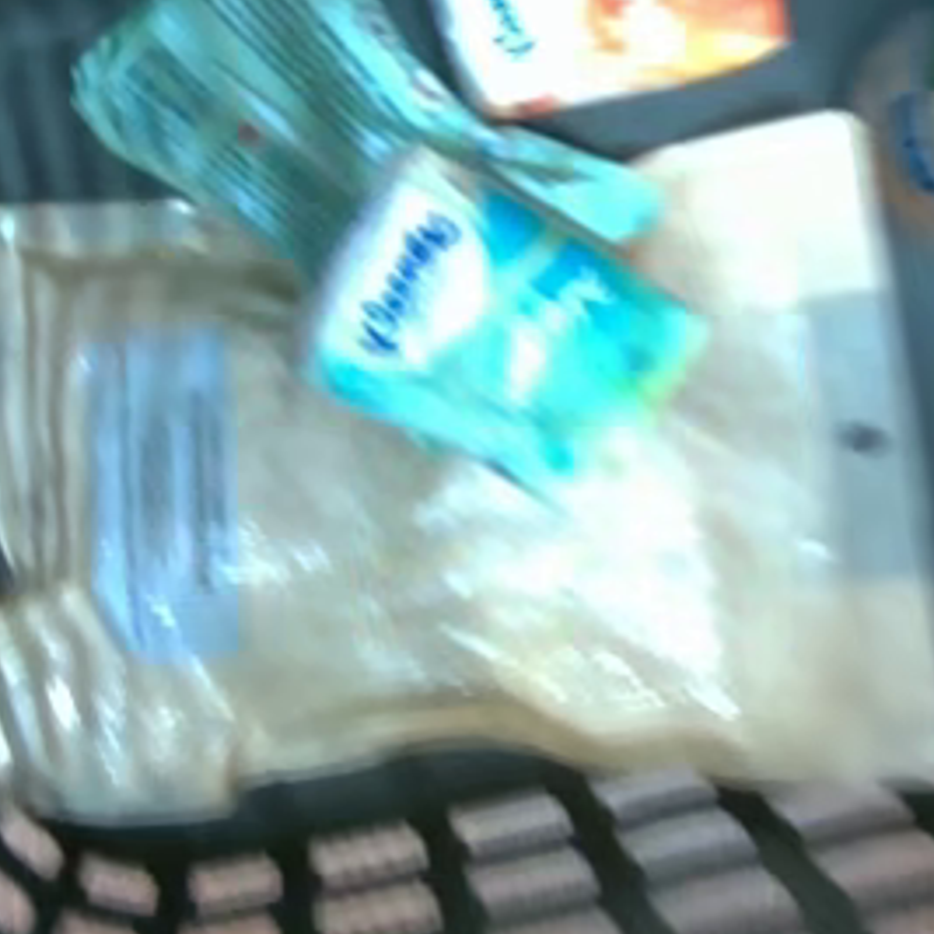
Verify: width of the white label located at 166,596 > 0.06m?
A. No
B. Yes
A. No

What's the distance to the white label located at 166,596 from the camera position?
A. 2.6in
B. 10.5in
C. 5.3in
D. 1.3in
B. 10.5in

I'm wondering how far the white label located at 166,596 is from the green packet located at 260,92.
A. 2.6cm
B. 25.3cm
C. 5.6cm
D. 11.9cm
D. 11.9cm

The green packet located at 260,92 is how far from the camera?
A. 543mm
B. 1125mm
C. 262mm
C. 262mm

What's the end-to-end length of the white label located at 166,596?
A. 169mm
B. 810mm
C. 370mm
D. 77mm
D. 77mm

